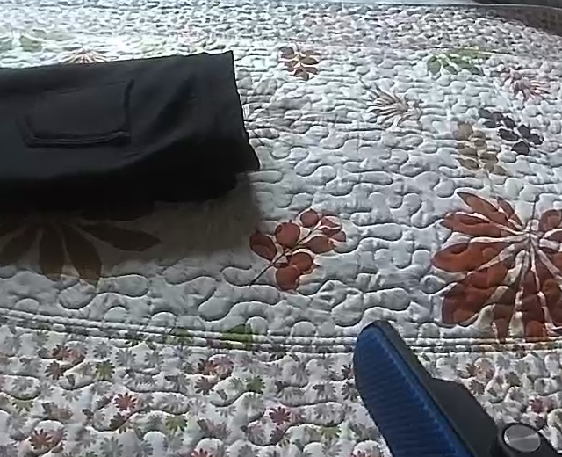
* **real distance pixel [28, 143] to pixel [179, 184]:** 5.5 inches
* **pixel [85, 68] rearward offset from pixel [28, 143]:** 3.1 inches
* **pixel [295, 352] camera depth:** 14.9 inches
